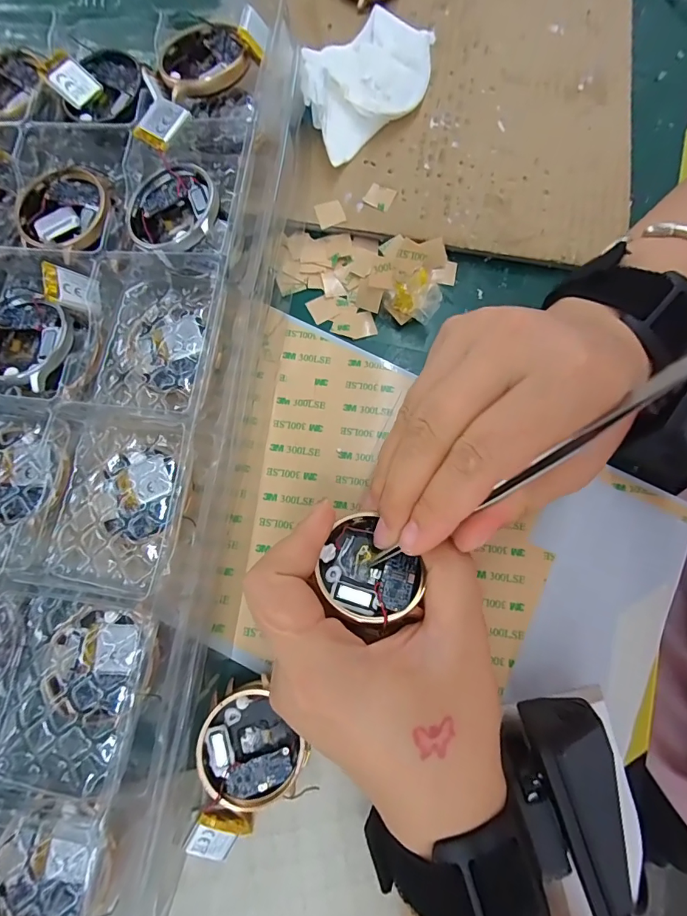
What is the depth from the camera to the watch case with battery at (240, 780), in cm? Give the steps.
Opposite edges: (238, 688), (221, 860)
True size across the line of sight ~ 7.4 cm
Size in pixels = sqrt((238 - 221)**2 + (860 - 688)**2) = 173 px
Focal length ~ 440 px
Distance from the camera = focal length * true size / size in pixels = 440 * 7.4 / 173 = 18.8 cm
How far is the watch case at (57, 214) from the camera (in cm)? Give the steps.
Opposite edges: (15, 209), (109, 209)
True size across the line of sight ~ 4.5 cm
Size in pixels = 109 - 15 = 94 px
Distance from the camera = focal length * true size / size in pixels = 440 * 4.5 / 94 = 21.1 cm
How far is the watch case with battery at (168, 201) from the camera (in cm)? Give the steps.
Opposite edges: (128, 208), (219, 208)
True size across the line of sight ~ 4.1 cm
Size in pixels = 219 - 128 = 91 px
Distance from the camera = focal length * true size / size in pixels = 440 * 4.1 / 91 = 19.8 cm
